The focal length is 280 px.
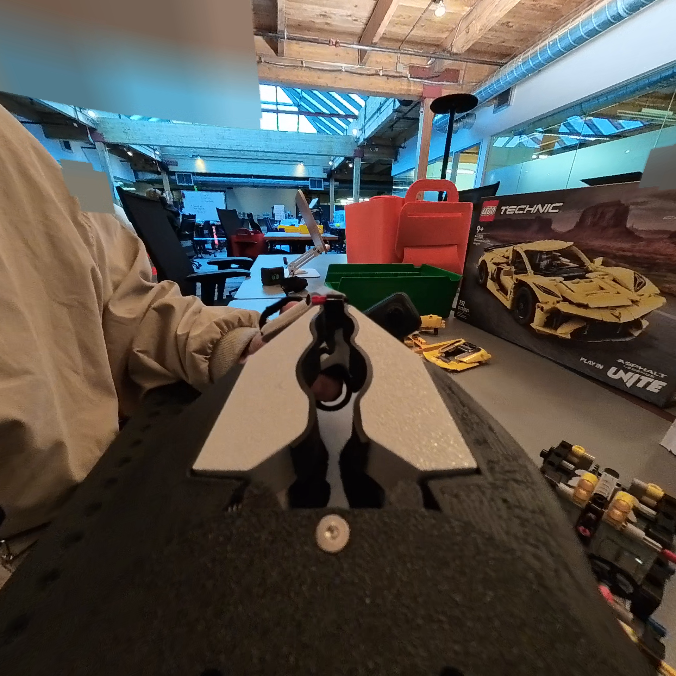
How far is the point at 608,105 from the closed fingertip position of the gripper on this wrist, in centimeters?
567.9

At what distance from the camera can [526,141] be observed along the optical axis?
4.610 meters

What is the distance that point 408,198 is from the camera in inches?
30.78

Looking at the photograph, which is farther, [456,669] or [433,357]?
[433,357]

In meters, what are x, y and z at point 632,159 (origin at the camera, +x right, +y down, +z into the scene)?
(3.396, -2.056, 3.271)

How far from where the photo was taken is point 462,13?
11.985ft

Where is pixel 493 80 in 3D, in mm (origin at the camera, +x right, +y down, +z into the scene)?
(2083, -3439, 3793)

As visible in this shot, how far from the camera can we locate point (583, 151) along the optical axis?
12.222 feet

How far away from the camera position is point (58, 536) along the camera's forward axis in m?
0.178

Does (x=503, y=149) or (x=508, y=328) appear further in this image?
(x=503, y=149)

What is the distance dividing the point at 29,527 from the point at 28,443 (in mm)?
71

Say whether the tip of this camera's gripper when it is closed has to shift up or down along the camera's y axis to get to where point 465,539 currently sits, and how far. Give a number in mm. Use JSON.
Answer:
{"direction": "down", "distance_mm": 50}

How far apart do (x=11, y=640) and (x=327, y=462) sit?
0.197m

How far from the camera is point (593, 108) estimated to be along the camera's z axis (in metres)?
3.705

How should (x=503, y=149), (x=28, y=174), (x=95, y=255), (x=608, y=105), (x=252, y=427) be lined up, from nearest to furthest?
1. (x=252, y=427)
2. (x=28, y=174)
3. (x=95, y=255)
4. (x=608, y=105)
5. (x=503, y=149)

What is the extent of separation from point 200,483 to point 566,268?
0.558 metres

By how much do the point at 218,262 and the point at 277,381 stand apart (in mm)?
1655

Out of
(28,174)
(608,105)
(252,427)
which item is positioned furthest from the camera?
(608,105)

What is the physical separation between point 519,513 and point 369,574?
3.3 centimetres

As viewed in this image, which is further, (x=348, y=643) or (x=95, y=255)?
(x=95, y=255)

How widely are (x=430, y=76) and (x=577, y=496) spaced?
6096 millimetres

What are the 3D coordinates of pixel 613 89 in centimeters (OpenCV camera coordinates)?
(326.5, -294.0, 335.6)

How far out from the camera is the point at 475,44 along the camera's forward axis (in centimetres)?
405.4

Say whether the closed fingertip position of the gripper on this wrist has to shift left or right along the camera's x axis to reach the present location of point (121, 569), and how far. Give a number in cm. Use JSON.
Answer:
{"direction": "left", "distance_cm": 3.6}

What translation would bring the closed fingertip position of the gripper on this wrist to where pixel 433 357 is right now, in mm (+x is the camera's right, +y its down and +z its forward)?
(157, 48, 311)

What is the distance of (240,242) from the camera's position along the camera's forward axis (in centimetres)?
306.2

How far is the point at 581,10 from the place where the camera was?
3.401m
